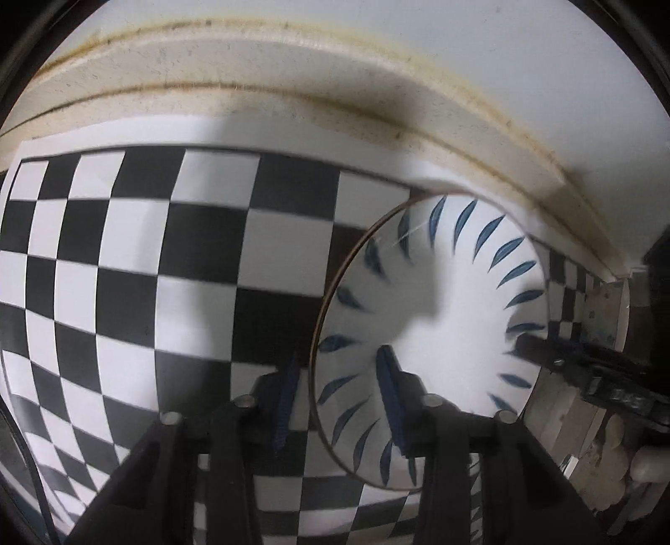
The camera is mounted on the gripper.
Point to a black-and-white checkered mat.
column 168, row 260
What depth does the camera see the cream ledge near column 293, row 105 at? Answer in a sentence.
The estimated depth of the cream ledge near column 293, row 105 from the camera is 122 mm.
